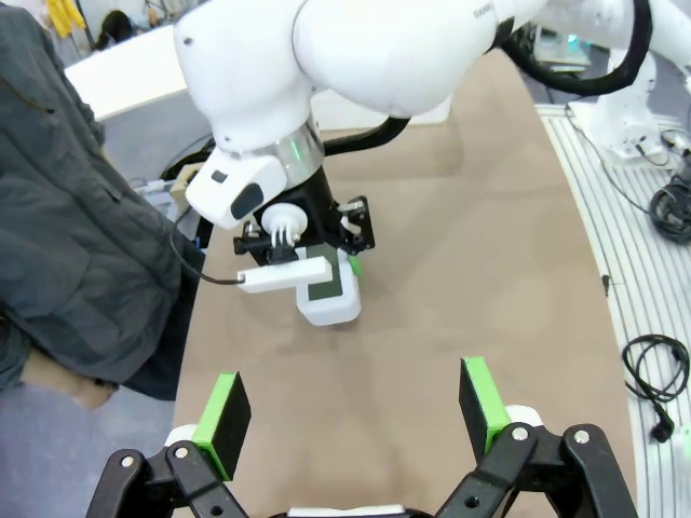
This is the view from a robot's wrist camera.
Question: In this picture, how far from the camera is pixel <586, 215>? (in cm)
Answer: About 69.9 centimetres.

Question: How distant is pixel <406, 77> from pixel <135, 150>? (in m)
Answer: 2.688 metres

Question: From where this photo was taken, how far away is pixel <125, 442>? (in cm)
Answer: Its depth is about 137.5 centimetres.

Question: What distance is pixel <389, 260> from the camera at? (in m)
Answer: Close to 0.548 metres.

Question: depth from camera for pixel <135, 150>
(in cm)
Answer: I'd say 234.8 centimetres.

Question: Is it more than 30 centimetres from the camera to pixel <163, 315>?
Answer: Yes

